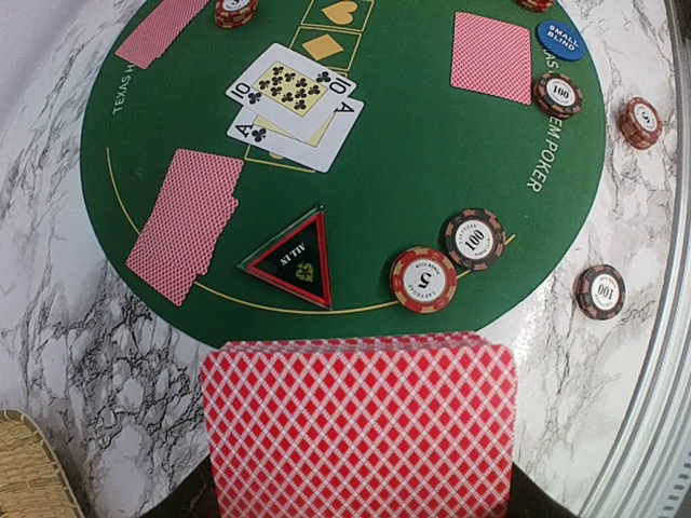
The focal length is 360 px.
The estimated depth of the spot at pixel x=644, y=453 from the camera is 20.5 centimeters.
The spot at pixel x=154, y=250 has a depth from the camera of 24.8 centimeters.
From where the picture was taken, the deck at x=356, y=426 is about 6.3 centimeters away.
Measured from the camera, the closer of the spot at pixel x=436, y=93 and the spot at pixel x=431, y=484 is the spot at pixel x=431, y=484.
Of the two, the spot at pixel x=392, y=123 and the spot at pixel x=203, y=469, the one nearest the camera is the spot at pixel x=203, y=469.
The distance between the camera and the spot at pixel x=580, y=51 comes out to 24.4 centimeters.
Measured in 3D, the distance from the spot at pixel x=203, y=469 to the deck at x=356, y=426 is 3.9 centimeters.
